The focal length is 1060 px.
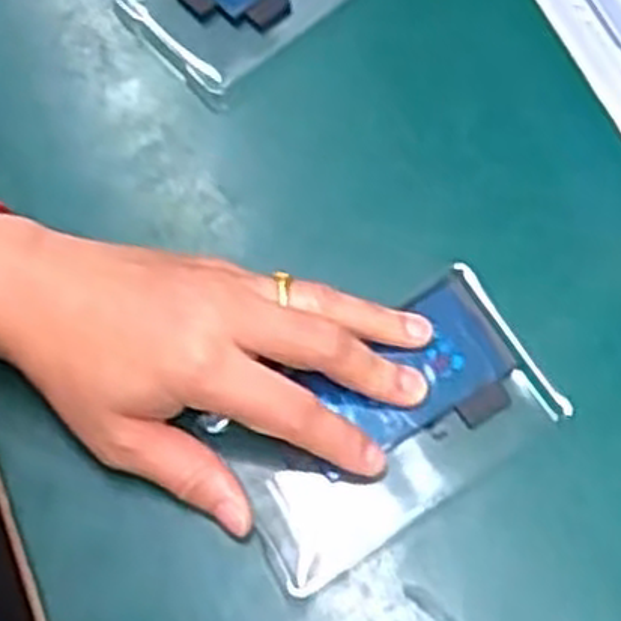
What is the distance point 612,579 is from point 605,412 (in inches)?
2.49

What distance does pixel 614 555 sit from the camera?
403 millimetres

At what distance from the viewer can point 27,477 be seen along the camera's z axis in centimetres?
41.9

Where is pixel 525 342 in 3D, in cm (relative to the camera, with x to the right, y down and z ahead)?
(8.7, 1.3, 42.7)

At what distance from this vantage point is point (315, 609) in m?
0.396

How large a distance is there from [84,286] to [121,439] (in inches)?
2.24

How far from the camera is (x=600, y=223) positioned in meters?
0.453

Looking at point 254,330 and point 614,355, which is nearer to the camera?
point 254,330

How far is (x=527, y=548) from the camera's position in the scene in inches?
15.93

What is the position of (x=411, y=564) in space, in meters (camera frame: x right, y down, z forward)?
(0.038, 0.095, 0.405)

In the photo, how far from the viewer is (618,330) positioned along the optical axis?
43.3cm

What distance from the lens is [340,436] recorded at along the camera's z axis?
0.397m

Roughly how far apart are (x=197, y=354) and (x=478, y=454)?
119mm

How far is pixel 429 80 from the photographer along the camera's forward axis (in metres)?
0.483

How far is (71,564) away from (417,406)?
0.143 meters

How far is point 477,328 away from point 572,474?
2.64 inches

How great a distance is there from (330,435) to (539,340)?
9.8 cm

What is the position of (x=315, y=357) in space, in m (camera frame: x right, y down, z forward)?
(0.002, 0.017, 0.389)

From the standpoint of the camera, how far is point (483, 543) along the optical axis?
40.6 centimetres
